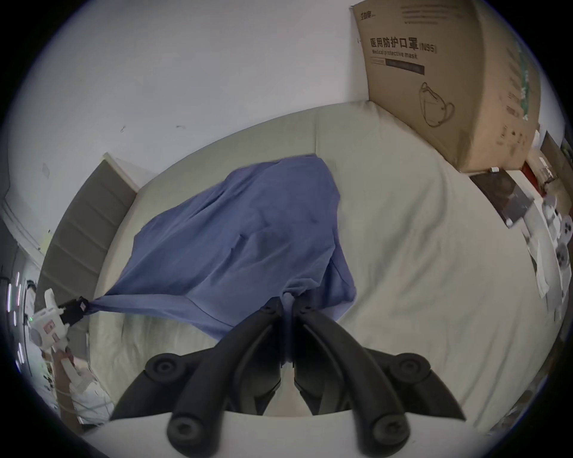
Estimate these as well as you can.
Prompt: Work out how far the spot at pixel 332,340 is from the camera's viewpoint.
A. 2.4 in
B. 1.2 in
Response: A.

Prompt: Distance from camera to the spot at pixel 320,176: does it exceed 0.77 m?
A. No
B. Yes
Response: A.

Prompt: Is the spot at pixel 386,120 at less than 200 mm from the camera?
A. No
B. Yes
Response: A.

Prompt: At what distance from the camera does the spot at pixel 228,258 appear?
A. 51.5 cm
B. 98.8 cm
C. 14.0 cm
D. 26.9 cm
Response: D.

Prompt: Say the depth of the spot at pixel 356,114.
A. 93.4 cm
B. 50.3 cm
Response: B.

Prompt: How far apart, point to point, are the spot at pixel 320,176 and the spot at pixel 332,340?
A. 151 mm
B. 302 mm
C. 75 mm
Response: B.

